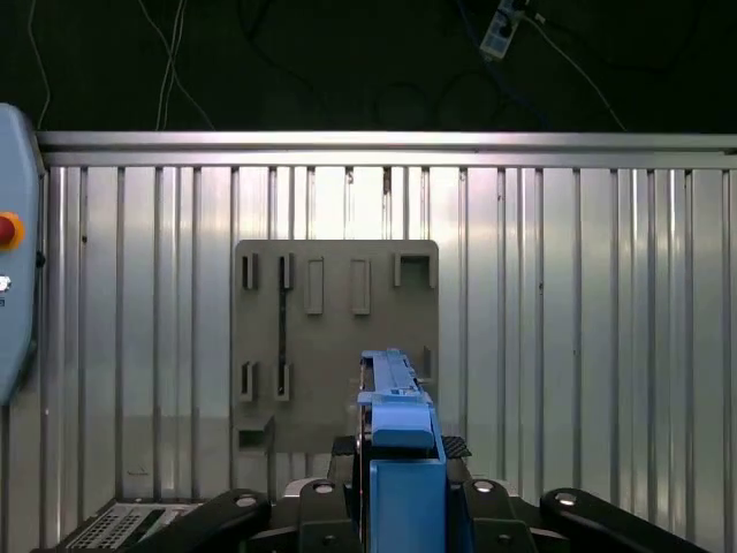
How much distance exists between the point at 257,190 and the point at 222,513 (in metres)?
0.41

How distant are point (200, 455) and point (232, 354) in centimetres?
11.0

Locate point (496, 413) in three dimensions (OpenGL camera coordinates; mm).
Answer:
(137, -137, -475)

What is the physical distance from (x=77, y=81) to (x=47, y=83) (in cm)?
8.8

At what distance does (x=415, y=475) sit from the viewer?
12.3 centimetres

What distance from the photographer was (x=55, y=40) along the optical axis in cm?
133.4

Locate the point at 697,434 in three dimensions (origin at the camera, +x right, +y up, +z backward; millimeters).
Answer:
(347, -161, -473)

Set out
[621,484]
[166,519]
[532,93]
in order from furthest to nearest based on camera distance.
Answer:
[532,93] > [621,484] > [166,519]

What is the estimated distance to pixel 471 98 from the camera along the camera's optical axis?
132.5 centimetres

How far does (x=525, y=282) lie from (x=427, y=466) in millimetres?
388

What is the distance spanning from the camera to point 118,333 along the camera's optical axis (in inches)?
18.70

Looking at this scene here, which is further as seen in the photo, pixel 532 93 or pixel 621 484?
pixel 532 93

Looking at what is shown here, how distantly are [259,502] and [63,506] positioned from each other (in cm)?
50.3

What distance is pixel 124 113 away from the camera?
1.33m

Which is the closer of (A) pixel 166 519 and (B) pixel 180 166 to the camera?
(A) pixel 166 519

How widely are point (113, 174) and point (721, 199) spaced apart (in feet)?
2.11

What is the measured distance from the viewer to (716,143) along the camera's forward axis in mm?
476

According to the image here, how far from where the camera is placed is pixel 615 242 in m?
0.48

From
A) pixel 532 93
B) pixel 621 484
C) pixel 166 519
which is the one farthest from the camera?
pixel 532 93

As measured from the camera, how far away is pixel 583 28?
1.33 m

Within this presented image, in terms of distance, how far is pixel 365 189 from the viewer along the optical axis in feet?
1.57

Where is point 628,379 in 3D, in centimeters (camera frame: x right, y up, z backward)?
(27.6, -10.3, -47.6)

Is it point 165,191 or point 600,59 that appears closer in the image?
point 165,191
